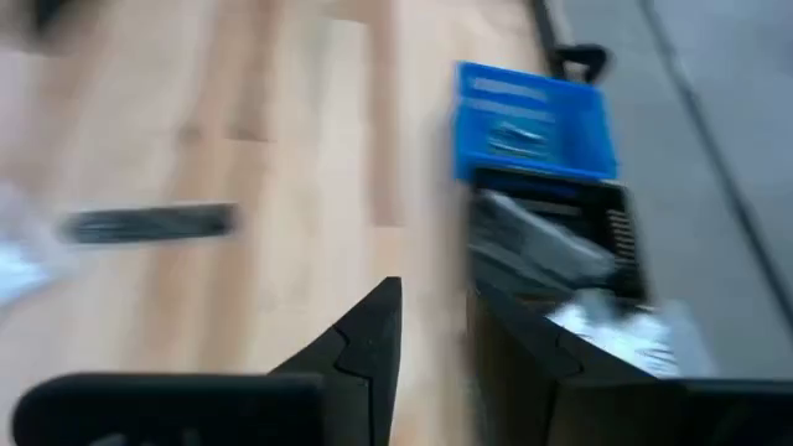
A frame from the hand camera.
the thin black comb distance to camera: 328 mm.
